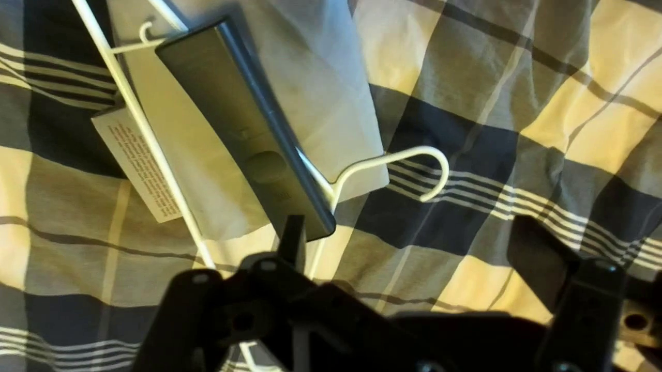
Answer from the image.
I'm checking: the remote at (249,129) further than 0.2 m from the camera? True or false? true
How far off is the printed pale card at (137,165) from whoever took this picture? In m, please. Just the number. 0.313
What's the distance from my viewpoint to pixel (641,276)? In m, please. Just the number. 0.496
what is distance between pixel (418,251) and pixel (538,191)
In m, please. Just the number. 0.154
What distance is pixel (418,251) from the camera at? In m, please. Just the number. 0.446
